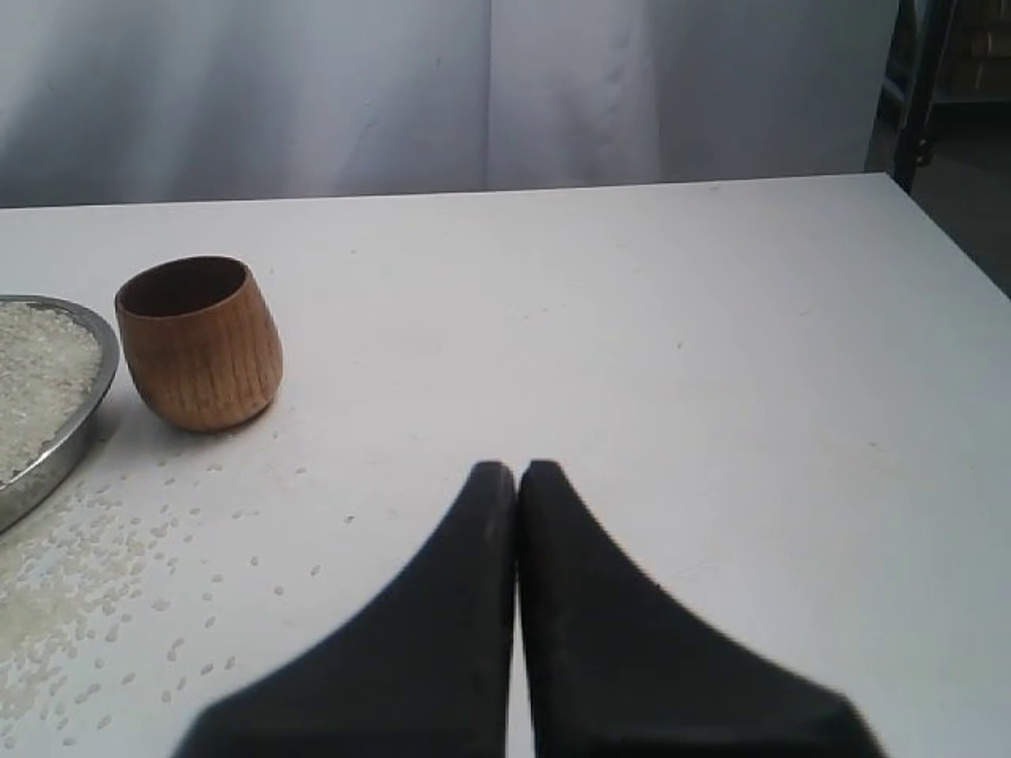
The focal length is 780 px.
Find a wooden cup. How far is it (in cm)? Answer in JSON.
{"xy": [201, 343], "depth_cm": 38.4}
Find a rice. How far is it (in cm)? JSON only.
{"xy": [51, 356], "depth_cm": 42.7}
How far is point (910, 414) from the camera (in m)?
0.412
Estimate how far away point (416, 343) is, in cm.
48.8
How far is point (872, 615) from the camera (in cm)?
31.1
